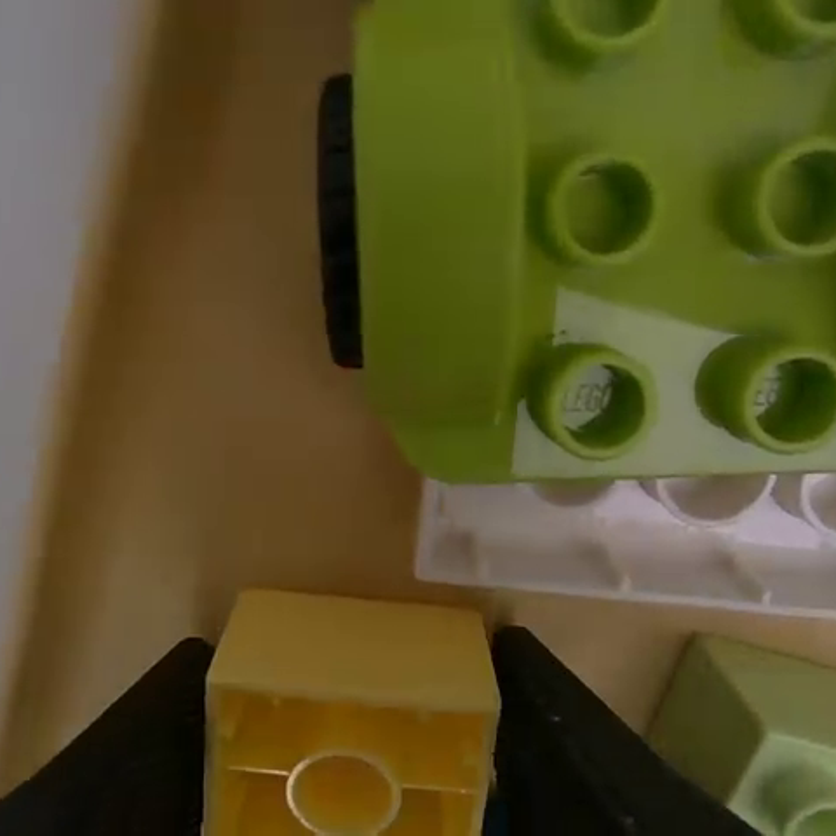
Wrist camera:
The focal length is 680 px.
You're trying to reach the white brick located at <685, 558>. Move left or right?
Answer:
Right
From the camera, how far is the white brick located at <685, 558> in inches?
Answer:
3.6 in
